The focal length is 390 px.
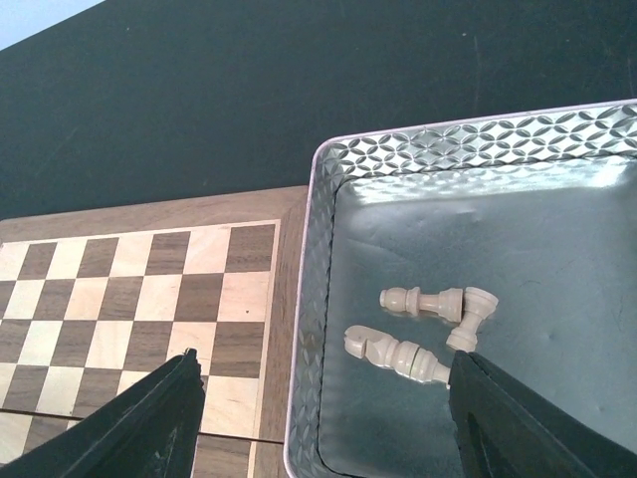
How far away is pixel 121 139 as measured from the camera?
35.3 centimetres

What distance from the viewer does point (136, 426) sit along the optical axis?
6.4 centimetres

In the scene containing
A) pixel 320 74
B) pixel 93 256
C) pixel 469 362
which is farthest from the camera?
pixel 320 74

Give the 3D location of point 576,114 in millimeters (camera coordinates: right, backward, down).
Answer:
(124, -181, -59)

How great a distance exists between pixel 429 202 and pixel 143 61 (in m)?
0.330

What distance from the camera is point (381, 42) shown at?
29.5 centimetres

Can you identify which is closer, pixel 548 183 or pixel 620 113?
pixel 620 113

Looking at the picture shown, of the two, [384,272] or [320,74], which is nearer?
[384,272]

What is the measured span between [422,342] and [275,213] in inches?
4.40

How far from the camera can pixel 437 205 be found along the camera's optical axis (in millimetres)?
229

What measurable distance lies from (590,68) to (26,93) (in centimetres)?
55.0

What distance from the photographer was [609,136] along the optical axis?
0.194 metres

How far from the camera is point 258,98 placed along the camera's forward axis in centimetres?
31.6

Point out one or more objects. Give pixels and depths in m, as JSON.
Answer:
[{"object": "tin", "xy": [328, 159], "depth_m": 0.222}]

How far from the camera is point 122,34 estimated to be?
1.396 feet

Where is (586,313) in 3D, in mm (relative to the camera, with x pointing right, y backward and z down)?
(130, -185, 35)

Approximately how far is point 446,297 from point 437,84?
153mm

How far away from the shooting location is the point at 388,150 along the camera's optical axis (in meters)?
0.223
